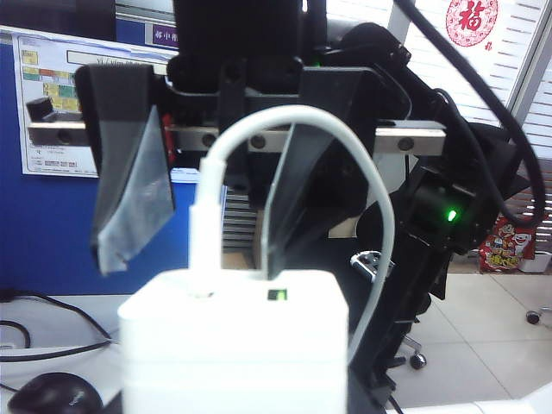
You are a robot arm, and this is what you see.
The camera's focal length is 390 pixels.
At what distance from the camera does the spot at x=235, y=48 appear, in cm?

about 15.9 cm

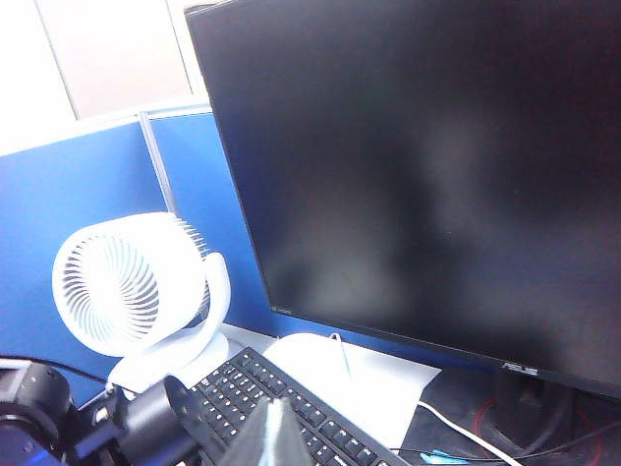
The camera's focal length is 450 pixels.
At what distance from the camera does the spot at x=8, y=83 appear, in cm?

about 152.3 cm

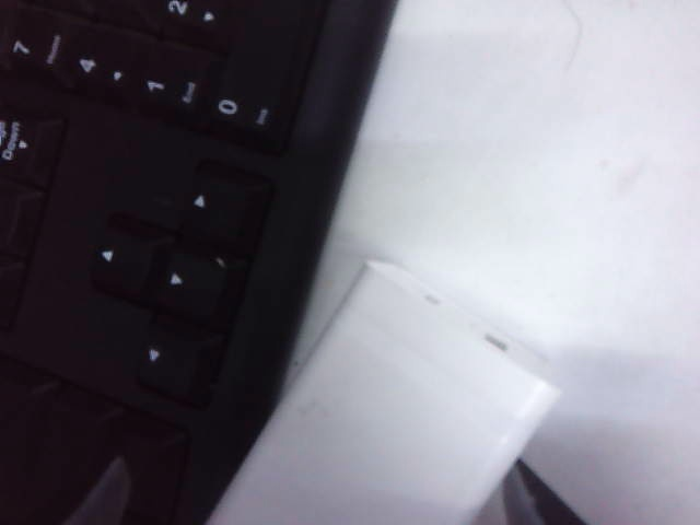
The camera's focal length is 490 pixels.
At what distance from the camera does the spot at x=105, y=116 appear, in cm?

about 12.2 cm

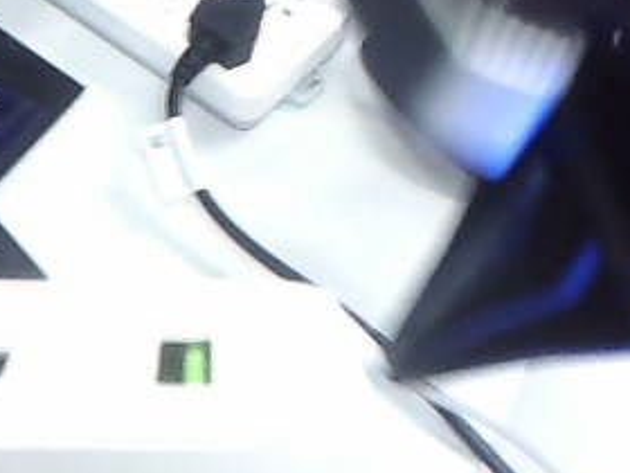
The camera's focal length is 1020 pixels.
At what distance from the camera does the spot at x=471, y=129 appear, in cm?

about 18.2 cm

